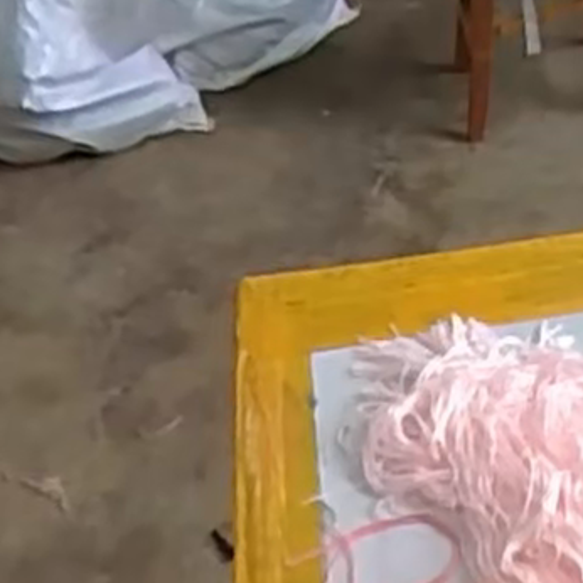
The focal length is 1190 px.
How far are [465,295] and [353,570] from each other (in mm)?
223

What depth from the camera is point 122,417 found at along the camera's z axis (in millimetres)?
1701

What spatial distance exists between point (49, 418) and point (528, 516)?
1.207 meters

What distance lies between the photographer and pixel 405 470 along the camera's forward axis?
0.678 meters

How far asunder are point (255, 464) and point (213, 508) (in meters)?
0.858

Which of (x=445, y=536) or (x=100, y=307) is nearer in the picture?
(x=445, y=536)

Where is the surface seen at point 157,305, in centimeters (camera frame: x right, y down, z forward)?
(-19.8, 2.1, 182.1)

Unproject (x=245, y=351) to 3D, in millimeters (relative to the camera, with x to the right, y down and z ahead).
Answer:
(-29, 39, 789)

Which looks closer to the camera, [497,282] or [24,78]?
[497,282]

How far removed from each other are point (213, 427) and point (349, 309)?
2.749 ft

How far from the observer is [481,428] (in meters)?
0.677

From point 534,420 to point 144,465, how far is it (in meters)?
1.030

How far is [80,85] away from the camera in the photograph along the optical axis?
1.877m

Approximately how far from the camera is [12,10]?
6.110 ft

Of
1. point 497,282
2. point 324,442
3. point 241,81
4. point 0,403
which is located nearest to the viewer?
point 324,442

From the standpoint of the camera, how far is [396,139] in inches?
81.52

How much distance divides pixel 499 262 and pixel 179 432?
3.019 ft

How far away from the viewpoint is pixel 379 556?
25.79 inches

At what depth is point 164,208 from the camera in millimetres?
1980

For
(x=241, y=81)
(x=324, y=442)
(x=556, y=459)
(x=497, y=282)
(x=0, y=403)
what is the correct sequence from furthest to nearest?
(x=241, y=81), (x=0, y=403), (x=497, y=282), (x=324, y=442), (x=556, y=459)

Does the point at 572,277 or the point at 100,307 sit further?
the point at 100,307

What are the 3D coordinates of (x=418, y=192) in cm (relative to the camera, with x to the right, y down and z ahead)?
(20.0, -15.5, 187.0)

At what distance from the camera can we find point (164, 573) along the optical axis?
1.467 meters
